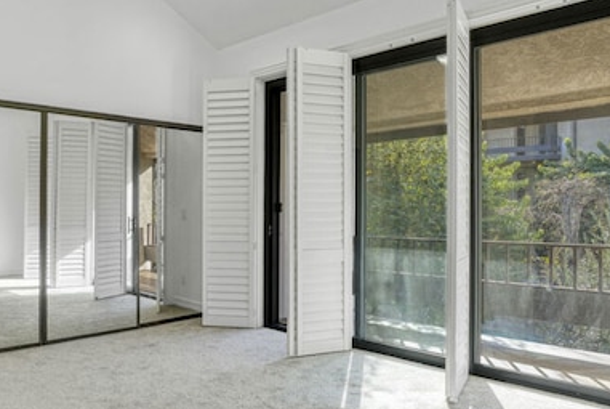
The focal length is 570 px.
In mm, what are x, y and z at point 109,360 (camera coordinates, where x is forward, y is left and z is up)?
(3770, 1332, -1058)

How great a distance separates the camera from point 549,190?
135 inches

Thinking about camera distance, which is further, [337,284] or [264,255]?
[264,255]

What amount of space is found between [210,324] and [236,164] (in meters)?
1.40

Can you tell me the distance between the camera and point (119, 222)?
14.9 ft

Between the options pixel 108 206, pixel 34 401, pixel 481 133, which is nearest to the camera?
pixel 34 401

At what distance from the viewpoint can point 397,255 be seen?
415 centimetres

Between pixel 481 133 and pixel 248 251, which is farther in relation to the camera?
pixel 248 251

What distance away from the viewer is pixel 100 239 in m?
4.42

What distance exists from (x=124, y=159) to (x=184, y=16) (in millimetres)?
1528

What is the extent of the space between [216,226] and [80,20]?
2047 mm

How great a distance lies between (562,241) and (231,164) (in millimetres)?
2612

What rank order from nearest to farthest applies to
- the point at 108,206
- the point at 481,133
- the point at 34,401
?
the point at 34,401 → the point at 481,133 → the point at 108,206

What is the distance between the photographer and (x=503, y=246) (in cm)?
361

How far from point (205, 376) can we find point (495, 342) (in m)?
1.79

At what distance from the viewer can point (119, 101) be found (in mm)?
4696

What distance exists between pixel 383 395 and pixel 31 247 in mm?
2666

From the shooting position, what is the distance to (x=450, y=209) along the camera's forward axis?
3123 millimetres

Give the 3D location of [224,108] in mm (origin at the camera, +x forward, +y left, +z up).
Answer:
(4899, 703, 835)

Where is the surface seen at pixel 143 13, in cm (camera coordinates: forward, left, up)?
(490, 143, 169)

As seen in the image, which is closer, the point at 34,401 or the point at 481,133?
the point at 34,401

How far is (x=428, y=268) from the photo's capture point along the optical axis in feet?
13.1

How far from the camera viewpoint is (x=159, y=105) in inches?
196
